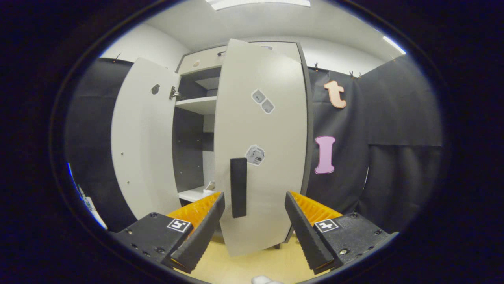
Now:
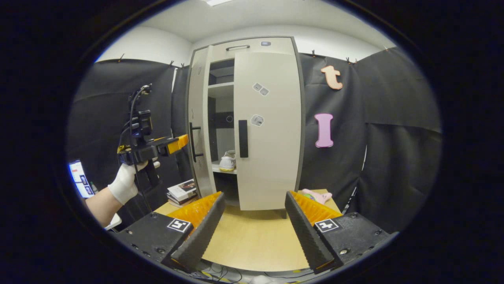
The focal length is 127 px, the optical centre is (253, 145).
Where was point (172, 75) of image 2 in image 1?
hidden
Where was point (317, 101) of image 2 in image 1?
[319, 122]
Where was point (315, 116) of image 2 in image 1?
[317, 139]
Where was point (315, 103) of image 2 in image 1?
[317, 124]
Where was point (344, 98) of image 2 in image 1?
[347, 118]
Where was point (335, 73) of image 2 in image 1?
[338, 90]
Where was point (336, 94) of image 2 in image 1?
[339, 113]
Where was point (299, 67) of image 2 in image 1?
[305, 77]
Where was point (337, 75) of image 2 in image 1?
[340, 92]
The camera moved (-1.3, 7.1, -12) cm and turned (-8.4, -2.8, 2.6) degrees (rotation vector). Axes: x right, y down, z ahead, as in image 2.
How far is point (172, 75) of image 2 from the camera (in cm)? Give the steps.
Match in image 1: hidden, so can't triangulate
Depth ≈ 94.3 cm
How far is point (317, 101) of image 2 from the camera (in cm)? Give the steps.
Match in image 1: (319, 122)
Lens distortion: too large to triangulate
Depth ≈ 91.2 cm
